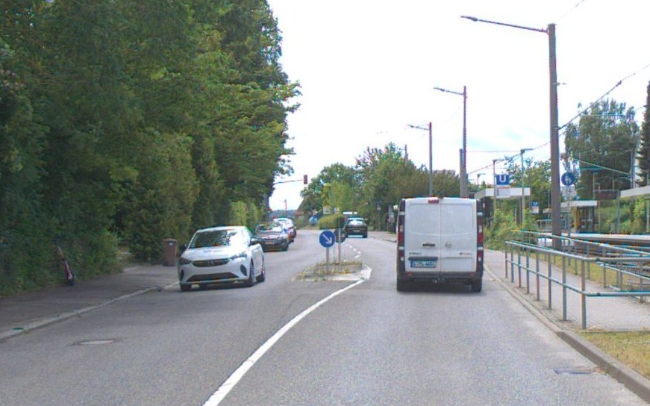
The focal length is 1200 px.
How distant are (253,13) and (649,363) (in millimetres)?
41287

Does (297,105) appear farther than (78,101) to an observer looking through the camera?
Yes

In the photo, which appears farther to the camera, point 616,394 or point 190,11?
point 190,11

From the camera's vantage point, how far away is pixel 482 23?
47.8 metres

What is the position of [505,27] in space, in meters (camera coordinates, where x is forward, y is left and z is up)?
(48.00, -7.25, 6.72)

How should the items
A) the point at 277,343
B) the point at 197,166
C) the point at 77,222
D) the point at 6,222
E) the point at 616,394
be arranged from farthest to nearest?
the point at 197,166
the point at 77,222
the point at 6,222
the point at 277,343
the point at 616,394

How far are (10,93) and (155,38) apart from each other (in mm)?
8377

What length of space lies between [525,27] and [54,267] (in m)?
24.5

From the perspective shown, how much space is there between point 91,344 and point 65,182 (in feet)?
48.9

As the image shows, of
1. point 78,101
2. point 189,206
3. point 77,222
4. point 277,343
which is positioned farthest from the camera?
point 189,206

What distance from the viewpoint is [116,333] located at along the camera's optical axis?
1710 cm

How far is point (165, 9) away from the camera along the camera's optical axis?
2581 centimetres

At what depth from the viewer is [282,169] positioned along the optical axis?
225 ft

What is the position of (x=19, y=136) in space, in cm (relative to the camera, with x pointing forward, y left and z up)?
(1978, 487, 101)

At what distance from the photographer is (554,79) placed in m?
47.6

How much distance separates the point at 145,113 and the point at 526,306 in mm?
12988

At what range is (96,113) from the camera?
26.7 meters

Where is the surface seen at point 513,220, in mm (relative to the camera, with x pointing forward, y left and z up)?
(58256, -9162, -815)

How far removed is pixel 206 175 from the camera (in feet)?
197

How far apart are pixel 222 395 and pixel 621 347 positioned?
5047mm

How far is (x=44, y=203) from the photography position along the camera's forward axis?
2703 cm

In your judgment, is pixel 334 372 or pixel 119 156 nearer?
pixel 334 372

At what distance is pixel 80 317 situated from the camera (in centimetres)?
2064
